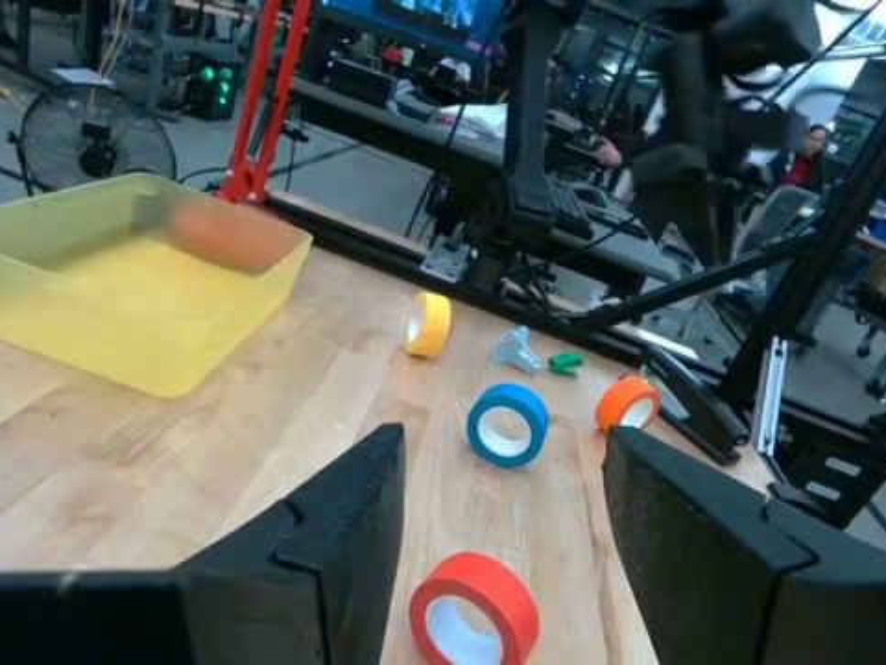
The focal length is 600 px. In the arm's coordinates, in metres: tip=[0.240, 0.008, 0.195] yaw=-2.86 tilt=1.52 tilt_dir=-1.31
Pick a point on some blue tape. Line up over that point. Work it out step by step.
Blue tape: pixel (504, 451)
Spot straight below the gripper: below the image
Gap right in the image ≈ 0.102 m
Gap up in the image ≈ 0.309 m
Image right, in the arm's axes = (cos(yaw), sin(yaw)) = (cos(-2.86), sin(-2.86)) = (-0.961, -0.278)
Image up, in the arm's axes = (-sin(yaw), cos(yaw)) = (0.278, -0.961)
Move = gap right * image right + gap up * image up = 0.102 * (-0.961, -0.278) + 0.309 * (0.278, -0.961) = (-0.012, -0.325) m
Target = tip + move = (0.240, 0.008) + (-0.012, -0.325) = (0.228, -0.317) m
Distance to move = sqrt((-0.012)^2 + (-0.325)^2) = 0.325 m
Already lined up (within 0.02 m)? 0.325 >= 0.02, so no
